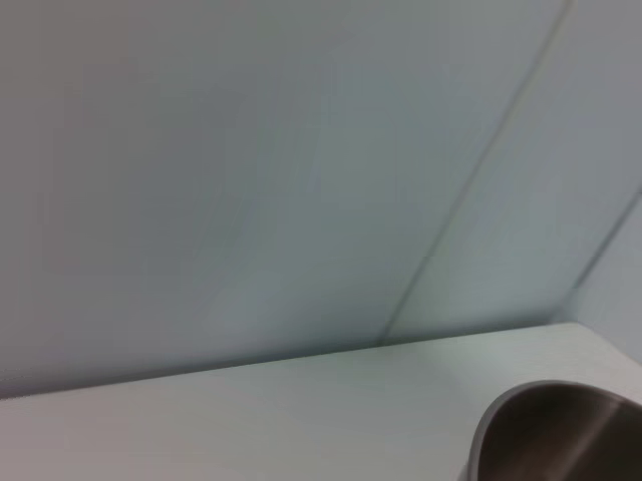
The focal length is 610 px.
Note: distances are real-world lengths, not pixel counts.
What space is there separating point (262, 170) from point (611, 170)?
48.8 cm

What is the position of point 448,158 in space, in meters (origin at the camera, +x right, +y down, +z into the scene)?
(0.106, -0.066, 0.480)

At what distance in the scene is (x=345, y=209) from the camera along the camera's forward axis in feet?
1.442

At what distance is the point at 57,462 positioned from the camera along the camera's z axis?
335 millimetres

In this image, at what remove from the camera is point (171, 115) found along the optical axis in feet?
1.047

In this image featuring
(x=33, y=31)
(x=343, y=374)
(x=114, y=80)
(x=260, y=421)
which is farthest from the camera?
(x=343, y=374)

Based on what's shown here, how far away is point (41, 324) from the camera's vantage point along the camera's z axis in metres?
0.356

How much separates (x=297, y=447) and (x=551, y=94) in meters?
0.353

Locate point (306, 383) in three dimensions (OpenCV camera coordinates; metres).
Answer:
(-0.006, 0.111, 0.482)

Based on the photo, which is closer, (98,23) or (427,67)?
(98,23)

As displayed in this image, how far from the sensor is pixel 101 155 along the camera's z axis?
1.030 feet

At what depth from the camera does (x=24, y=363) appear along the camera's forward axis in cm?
36.5

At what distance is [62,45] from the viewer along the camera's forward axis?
27.3 centimetres

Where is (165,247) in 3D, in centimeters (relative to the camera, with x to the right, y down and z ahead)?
(-8.9, 0.2, 36.7)

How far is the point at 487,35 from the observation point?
16.58 inches

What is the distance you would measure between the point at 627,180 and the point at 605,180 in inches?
2.45

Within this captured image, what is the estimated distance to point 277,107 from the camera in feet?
1.146

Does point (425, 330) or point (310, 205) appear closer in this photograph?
point (310, 205)

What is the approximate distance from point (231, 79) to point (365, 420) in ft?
0.916

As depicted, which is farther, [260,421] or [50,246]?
[260,421]

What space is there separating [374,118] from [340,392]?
0.722ft

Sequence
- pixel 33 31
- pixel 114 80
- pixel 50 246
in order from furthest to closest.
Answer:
pixel 50 246 → pixel 114 80 → pixel 33 31

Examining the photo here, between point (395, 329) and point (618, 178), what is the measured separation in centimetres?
34.3
